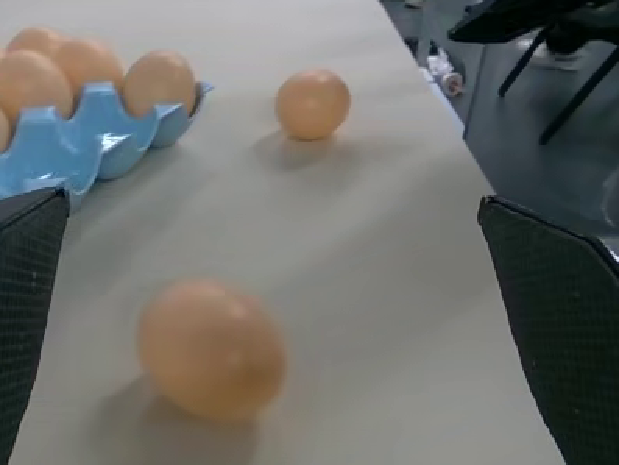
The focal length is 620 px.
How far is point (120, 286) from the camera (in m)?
0.243
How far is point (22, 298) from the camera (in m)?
0.082
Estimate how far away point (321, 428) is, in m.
0.183
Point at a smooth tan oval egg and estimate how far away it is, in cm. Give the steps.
Pixel: (211, 353)
Edges: (161, 293), (262, 408)
Apparent size = √((262 - 161)² + (408 - 293)²) = 153 px
True size ≈ 4.6 cm
Distance = focal length × true size / apparent size = 620 × 4.6 / 153 = 18.6 cm
